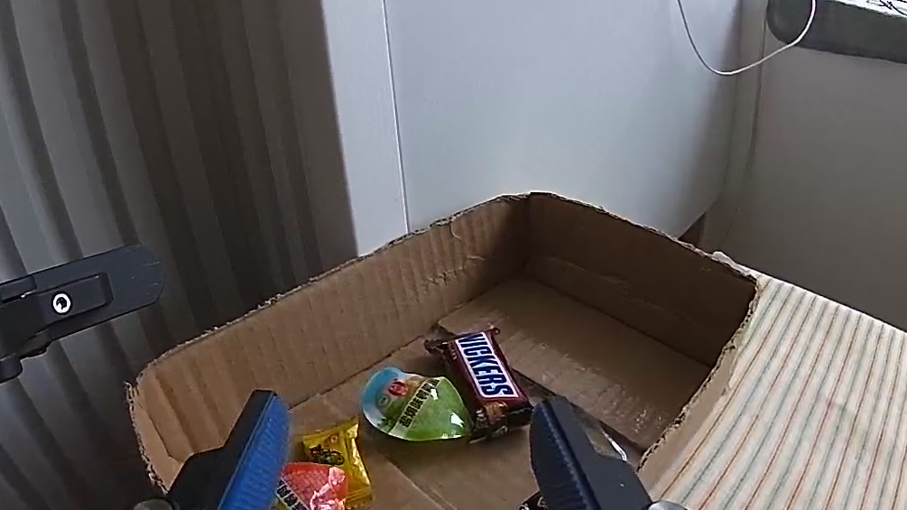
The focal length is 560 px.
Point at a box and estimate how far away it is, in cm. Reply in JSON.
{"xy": [614, 315], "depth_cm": 31.2}
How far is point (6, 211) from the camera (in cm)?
27.9
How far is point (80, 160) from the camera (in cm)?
29.9
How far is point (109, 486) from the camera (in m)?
0.38
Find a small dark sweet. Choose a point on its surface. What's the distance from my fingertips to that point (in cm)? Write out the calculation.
Where the fingertips would meet: pixel (408, 418), depth ~ 12.9 cm
Small dark sweet: pixel (498, 404), depth ~ 24.1 cm
Forward = object depth - fingertip depth = 24.1 - 12.9 = 11.2 cm
Right of the fingertips ~ 4.1 cm
Down from the fingertips ~ 2.6 cm
Distance = sqrt(forward**2 + right**2 + down**2) = sqrt(11.2**2 + 4.1**2 + 2.6**2) = 12.2 cm
